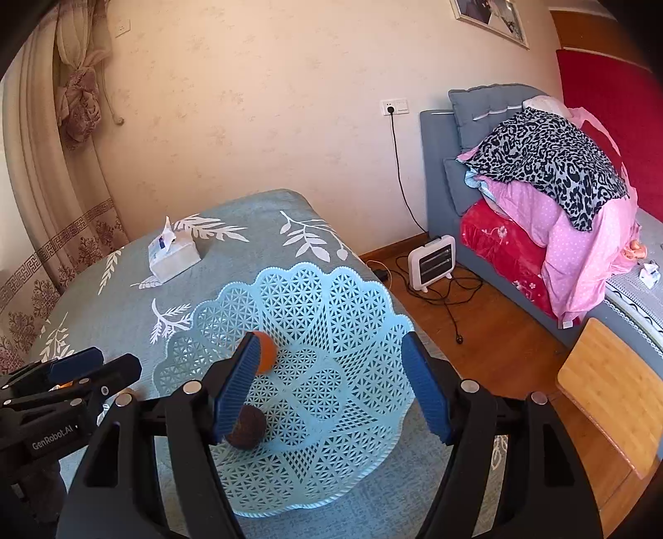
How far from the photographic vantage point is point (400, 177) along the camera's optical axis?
1368 mm

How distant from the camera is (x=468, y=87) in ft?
3.834

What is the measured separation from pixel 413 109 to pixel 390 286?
1.038 metres

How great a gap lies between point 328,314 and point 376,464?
5.83 inches

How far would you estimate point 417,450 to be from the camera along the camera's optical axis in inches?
5.24

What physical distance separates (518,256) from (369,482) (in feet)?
3.821

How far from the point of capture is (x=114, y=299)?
14.73 inches

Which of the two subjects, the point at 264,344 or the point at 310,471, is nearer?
the point at 310,471

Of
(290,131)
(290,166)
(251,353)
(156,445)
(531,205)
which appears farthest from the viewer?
(290,166)

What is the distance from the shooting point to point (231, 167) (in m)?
1.052

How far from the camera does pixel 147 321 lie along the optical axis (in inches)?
12.21

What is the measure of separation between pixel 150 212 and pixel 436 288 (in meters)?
1.536

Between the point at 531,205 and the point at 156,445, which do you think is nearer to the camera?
the point at 156,445

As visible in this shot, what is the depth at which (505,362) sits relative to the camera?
0.845m

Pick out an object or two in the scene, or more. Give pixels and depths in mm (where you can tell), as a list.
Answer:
- dark brown fruit (247, 427): 152 mm
- small heater (431, 265): 1265 mm
- tissue pack (174, 257): 387 mm
- orange fruit (267, 353): 214 mm
- light-blue lattice basket (332, 311): 230 mm
- wooden seat (613, 394)

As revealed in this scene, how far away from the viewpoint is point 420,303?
49.19 inches

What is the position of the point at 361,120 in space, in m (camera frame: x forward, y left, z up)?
(1.139, -0.171, 0.779)

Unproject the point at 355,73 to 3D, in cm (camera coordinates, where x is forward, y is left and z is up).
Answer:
(99.5, -13.7, 100.0)
